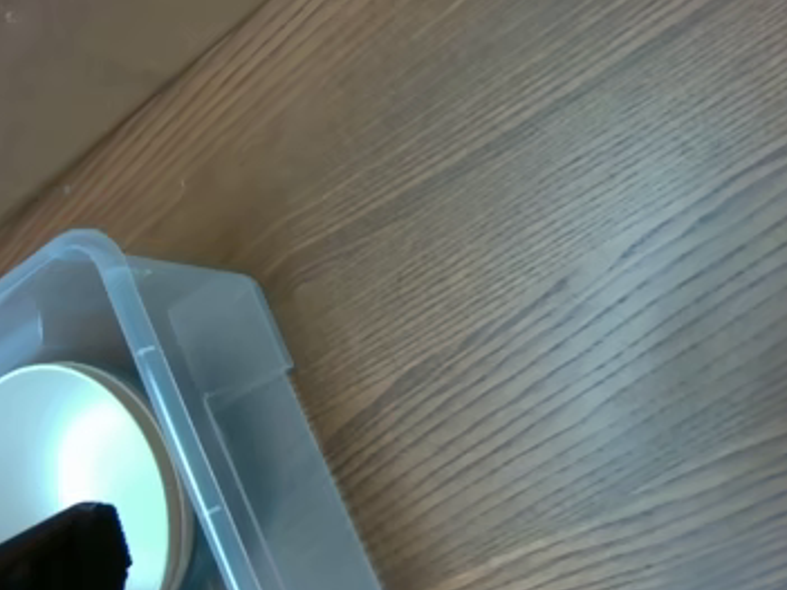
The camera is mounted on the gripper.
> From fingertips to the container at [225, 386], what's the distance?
Around 352 millimeters to the container at [225, 386].
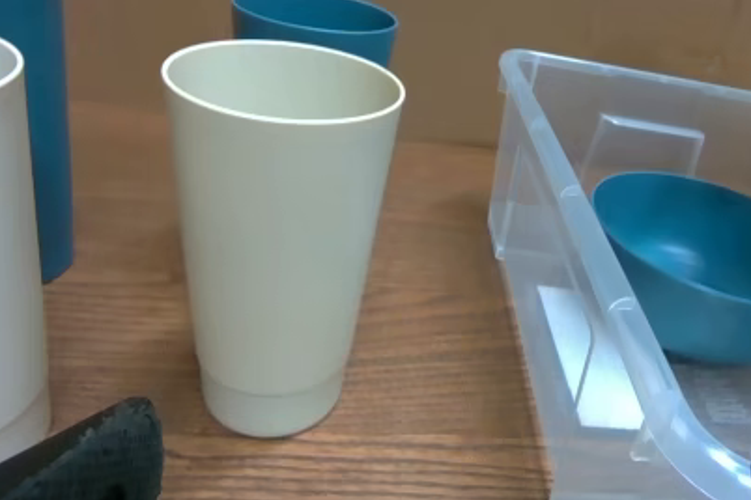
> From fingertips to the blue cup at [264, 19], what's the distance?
Around 261 millimeters to the blue cup at [264, 19].
